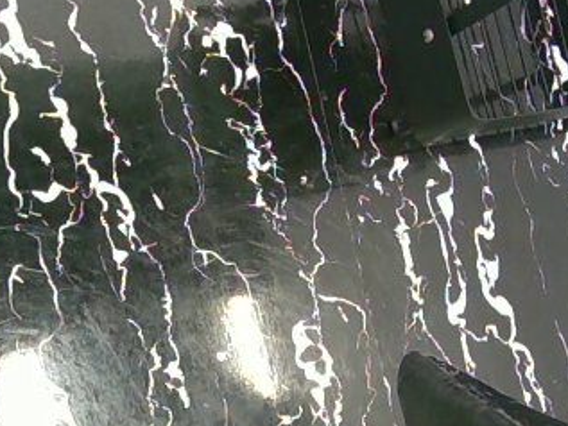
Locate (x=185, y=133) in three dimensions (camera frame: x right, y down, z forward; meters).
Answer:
(-0.058, -0.046, 0.412)

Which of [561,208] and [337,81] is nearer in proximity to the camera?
[337,81]

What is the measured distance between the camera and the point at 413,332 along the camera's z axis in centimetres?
47.7

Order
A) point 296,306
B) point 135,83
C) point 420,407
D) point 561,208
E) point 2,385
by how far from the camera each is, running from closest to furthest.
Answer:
point 420,407, point 2,385, point 135,83, point 296,306, point 561,208

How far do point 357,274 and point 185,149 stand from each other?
140mm

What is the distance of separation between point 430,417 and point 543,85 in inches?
20.65

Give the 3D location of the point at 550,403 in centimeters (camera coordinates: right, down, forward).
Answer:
(20.0, 14.5, 53.7)

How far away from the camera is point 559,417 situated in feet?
1.773

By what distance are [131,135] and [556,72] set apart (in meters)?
0.386

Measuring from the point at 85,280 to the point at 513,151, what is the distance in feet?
1.172

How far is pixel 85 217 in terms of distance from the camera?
368 millimetres

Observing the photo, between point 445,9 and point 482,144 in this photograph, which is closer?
point 445,9

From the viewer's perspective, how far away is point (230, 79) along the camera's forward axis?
0.436 meters

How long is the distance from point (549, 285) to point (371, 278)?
0.174m

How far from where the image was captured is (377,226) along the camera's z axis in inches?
18.78

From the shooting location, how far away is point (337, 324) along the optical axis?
1.458ft

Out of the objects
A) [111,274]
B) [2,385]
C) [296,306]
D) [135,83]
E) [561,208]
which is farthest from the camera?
[561,208]

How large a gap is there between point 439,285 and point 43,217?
0.911 feet

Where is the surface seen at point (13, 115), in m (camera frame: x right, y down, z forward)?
(-0.141, -0.051, 0.358)

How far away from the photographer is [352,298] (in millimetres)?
455

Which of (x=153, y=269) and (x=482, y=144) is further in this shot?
(x=482, y=144)

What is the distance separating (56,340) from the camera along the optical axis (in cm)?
34.6

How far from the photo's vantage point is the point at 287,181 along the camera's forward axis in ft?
1.458
